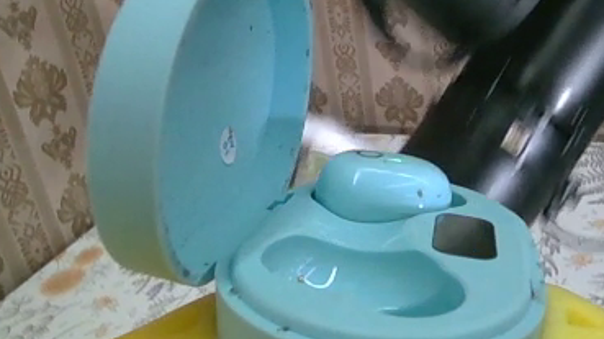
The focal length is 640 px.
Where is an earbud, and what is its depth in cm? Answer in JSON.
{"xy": [365, 185], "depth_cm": 9.0}
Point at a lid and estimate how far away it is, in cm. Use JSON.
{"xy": [202, 77], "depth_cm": 7.9}
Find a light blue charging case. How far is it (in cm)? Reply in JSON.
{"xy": [380, 290], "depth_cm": 7.6}
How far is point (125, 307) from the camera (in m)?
0.561
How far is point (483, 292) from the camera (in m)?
0.070
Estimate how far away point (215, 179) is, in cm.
8.2
